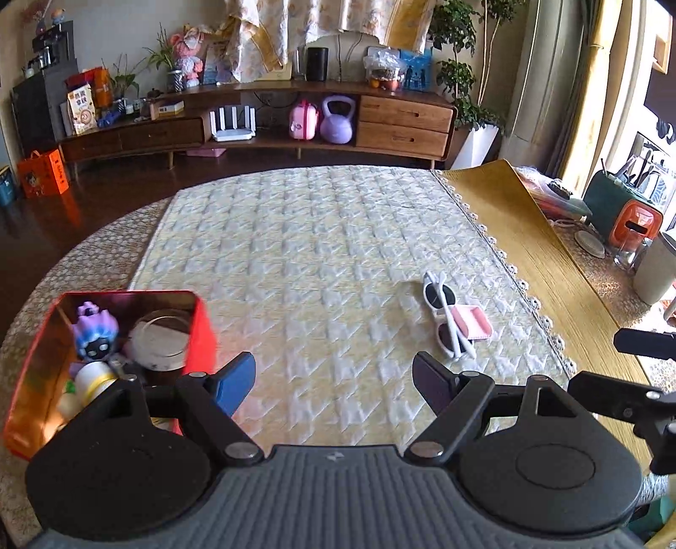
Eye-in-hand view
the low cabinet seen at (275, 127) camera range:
1752mm
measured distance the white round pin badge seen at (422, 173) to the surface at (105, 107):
not in frame
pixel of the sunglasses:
(435, 299)
